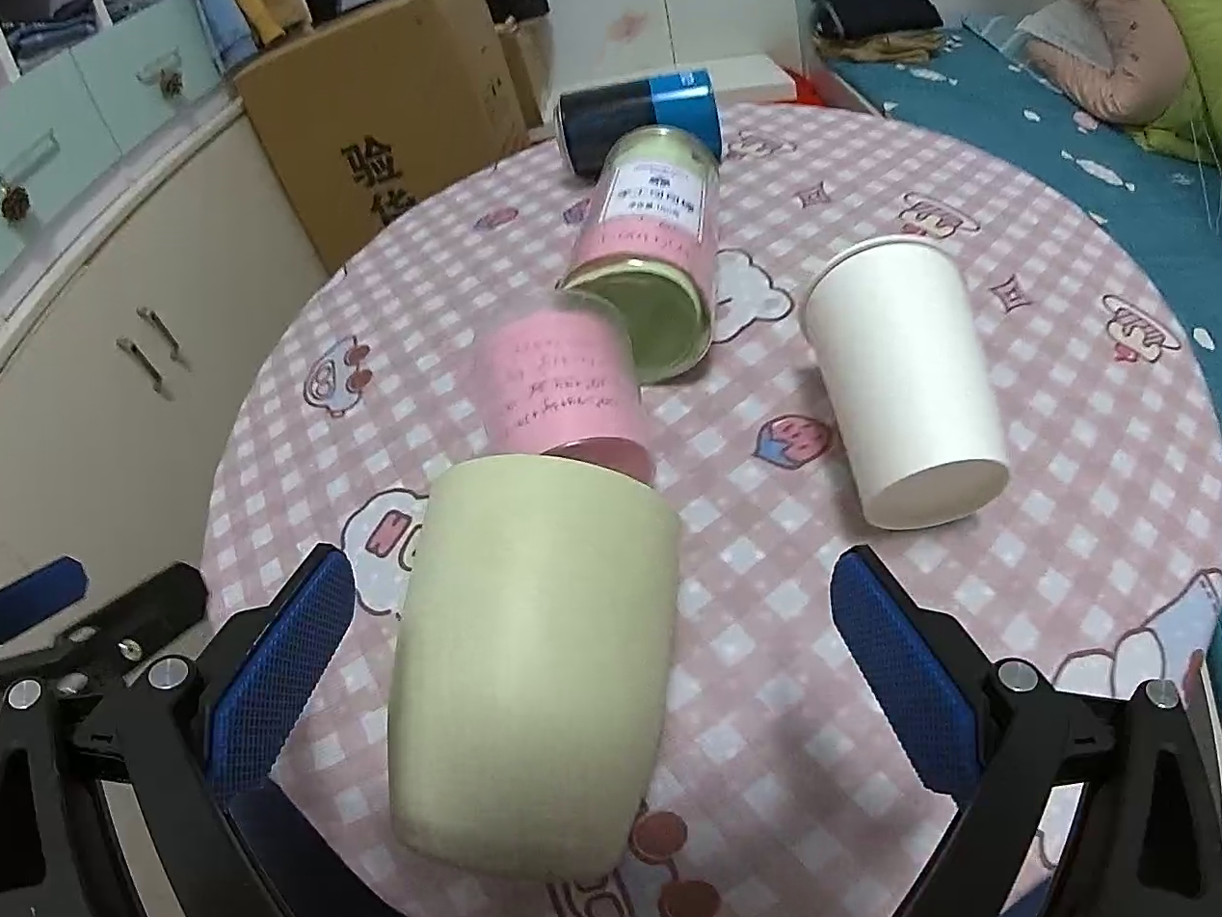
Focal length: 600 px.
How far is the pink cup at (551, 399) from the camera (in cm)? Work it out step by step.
True span: about 5.8 cm
Opposite edges: (482, 415), (635, 380)
Span in pixels = sqrt((635 - 482)^2 + (415 - 380)^2) = 157 px
Distance = focal length * true span / span in pixels = 600 * 5.8 / 157 = 22.2 cm
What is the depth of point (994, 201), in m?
0.309
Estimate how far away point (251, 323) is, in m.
0.963
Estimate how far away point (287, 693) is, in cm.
7.8
